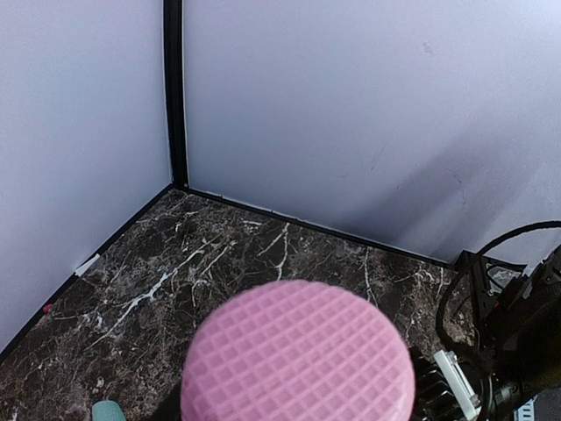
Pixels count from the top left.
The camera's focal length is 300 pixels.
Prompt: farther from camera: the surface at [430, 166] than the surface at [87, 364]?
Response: yes

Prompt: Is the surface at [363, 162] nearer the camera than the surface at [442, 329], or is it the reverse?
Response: The surface at [442, 329] is the nearer one.

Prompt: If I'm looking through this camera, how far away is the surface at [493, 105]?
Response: Estimated at 41.5 centimeters.

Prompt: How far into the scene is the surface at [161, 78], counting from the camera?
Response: That's 58.4 centimeters.

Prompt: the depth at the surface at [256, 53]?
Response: Looks like 52.7 centimeters.

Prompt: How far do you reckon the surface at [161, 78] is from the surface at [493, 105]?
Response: Close to 66.9 centimeters.

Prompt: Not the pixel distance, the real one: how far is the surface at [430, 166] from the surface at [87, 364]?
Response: I get 68.2 centimeters.

